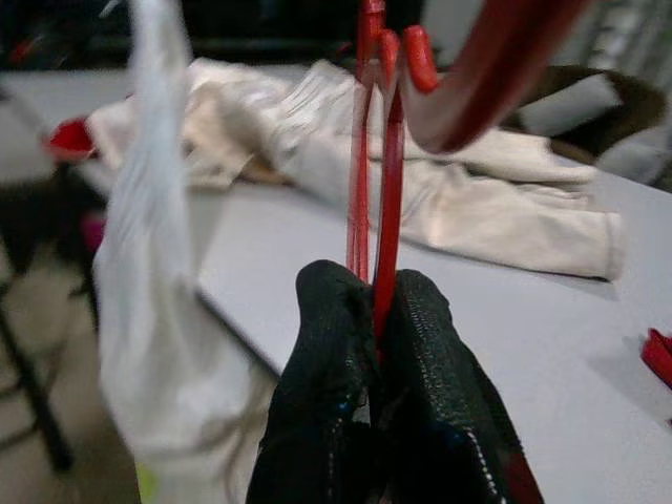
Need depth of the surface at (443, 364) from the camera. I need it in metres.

Roughly 0.063 metres.

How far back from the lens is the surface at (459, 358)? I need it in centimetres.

Roughly 6.6 centimetres.

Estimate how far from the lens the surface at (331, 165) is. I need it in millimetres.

Roughly 447 millimetres.

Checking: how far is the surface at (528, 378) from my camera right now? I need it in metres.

Roughly 0.291 metres.

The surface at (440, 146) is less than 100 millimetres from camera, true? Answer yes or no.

Yes.

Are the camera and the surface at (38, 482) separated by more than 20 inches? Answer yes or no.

Yes.

